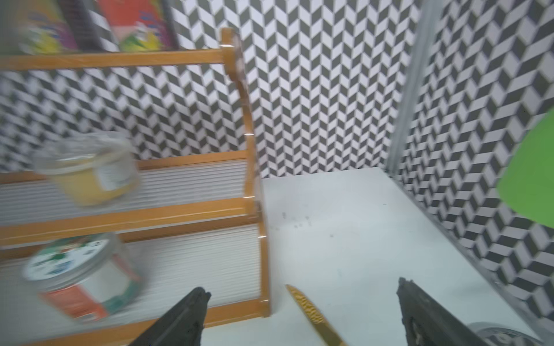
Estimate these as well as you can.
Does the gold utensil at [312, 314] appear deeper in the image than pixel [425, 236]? No.
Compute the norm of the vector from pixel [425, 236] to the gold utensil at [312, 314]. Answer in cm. Around 29.0 cm.
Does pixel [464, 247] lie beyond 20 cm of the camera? Yes.
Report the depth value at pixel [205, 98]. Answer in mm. Around 471 mm.
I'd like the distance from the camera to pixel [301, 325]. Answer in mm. Around 270 mm.
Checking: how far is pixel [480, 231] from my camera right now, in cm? Around 35.6 cm.
